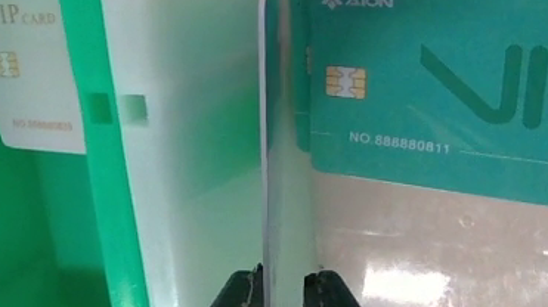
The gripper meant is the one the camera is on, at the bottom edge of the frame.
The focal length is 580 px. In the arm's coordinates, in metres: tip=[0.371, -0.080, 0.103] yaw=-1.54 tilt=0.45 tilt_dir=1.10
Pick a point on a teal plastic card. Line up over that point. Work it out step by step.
Teal plastic card: at (497, 90)
Where the gripper would land: (384, 163)
Gap right in the picture: about 0.027 m
Gap up in the picture: about 0.023 m
Picture right, in the arm's axes = (cos(yaw), sin(yaw)) = (cos(-1.54), sin(-1.54)) = (0.031, -1.000)
Picture up, in the arm's axes = (-sin(yaw), cos(yaw)) = (1.000, 0.031)
Move = gap right * picture right + gap up * picture up = 0.027 * (0.031, -1.000) + 0.023 * (1.000, 0.031) = (0.024, -0.026) m
Goal = tip + move = (0.371, -0.080) + (0.024, -0.026) = (0.395, -0.106) m
Length of the move = sqrt(0.024^2 + (-0.026)^2) = 0.035 m
Already lined up (within 0.02 m)? 0.035 >= 0.02, so no
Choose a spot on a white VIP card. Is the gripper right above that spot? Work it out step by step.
White VIP card: at (21, 31)
Where the gripper would land: (384, 163)
Gap right in the picture: about -0.121 m
Gap up in the picture: about 0.030 m
Picture right, in the arm's axes = (cos(yaw), sin(yaw)) = (cos(-1.54), sin(-1.54)) = (0.031, -1.000)
Picture up, in the arm's axes = (-sin(yaw), cos(yaw)) = (1.000, 0.031)
Move = gap right * picture right + gap up * picture up = -0.121 * (0.031, -1.000) + 0.030 * (1.000, 0.031) = (0.026, 0.122) m
Goal = tip + move = (0.371, -0.080) + (0.026, 0.122) = (0.397, 0.042) m
Length of the move = sqrt(0.026^2 + 0.122^2) = 0.125 m
Lined up (within 0.02 m)? 0.125 >= 0.02, so no
